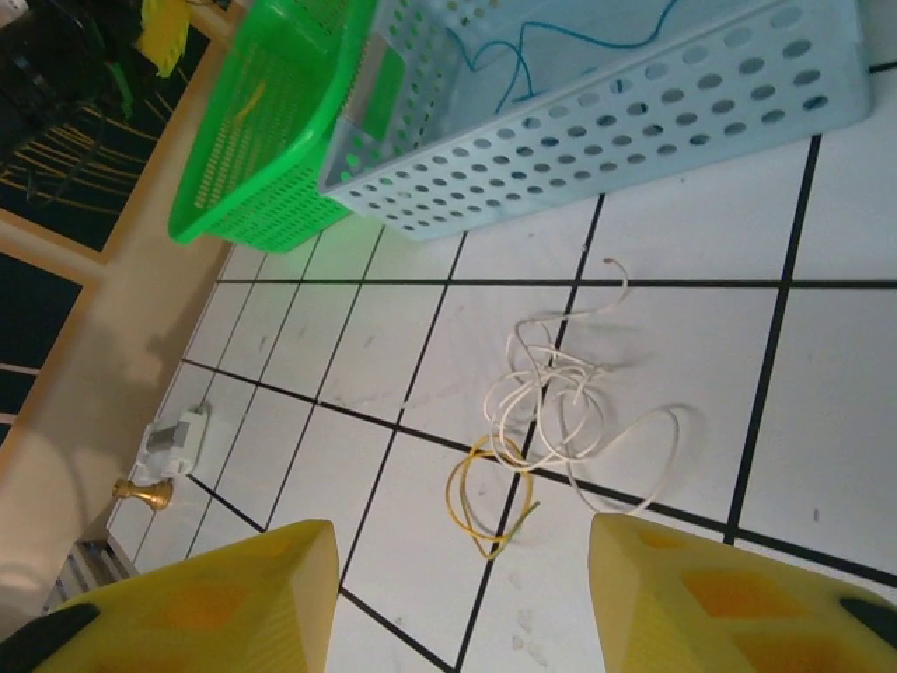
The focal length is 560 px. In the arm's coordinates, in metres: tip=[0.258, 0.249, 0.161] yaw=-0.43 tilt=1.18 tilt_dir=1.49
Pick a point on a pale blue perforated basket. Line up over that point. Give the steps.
Pale blue perforated basket: pixel (736, 77)
Going straight down, the gripper lands at: (746, 622)
Error right in the image ≈ 0.068 m
Error up in the image ≈ 0.178 m
Image right, in the arm's axes = (cos(yaw), sin(yaw)) = (cos(-0.43), sin(-0.43)) = (0.909, -0.417)
Image up, in the arm's axes = (-sin(yaw), cos(yaw)) = (0.417, 0.909)
Move = error right × image right + error up × image up = 0.068 × (0.909, -0.417) + 0.178 × (0.417, 0.909) = (0.136, 0.133) m
New position = tip + move = (0.258, 0.249) + (0.136, 0.133) = (0.394, 0.382) m
Distance to move = √(0.136² + 0.133²) = 0.190 m
Lined up to begin with (within 0.02 m)? 0.190 ≥ 0.02, so no
